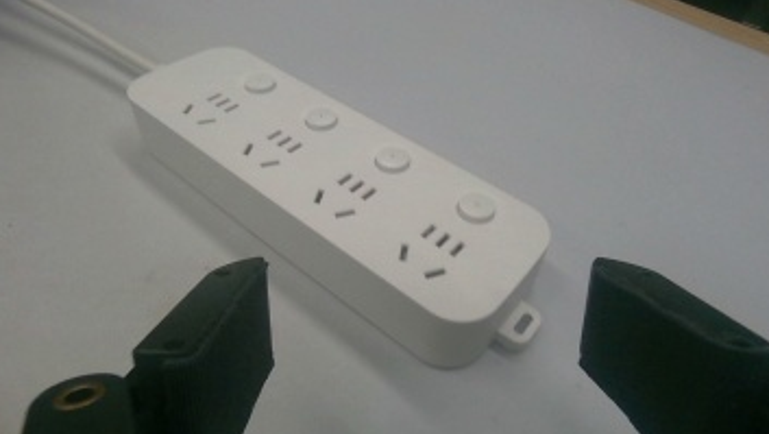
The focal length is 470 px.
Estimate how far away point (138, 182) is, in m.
0.226
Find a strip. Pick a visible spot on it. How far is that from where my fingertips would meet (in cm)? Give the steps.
Where the fingertips would meet: at (411, 293), depth ≈ 11.2 cm
Strip: at (338, 193), depth ≈ 18.4 cm
Forward = object depth - fingertip depth = 18.4 - 11.2 = 7.2 cm
Right of the fingertips ≈ -2.2 cm
Down from the fingertips ≈ -3.4 cm
Distance = √(forward² + right² + down²) = √(7.2² + (-2.2)² + (-3.4)²) = 8.3 cm
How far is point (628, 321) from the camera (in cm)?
8.5
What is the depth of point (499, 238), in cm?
17.3
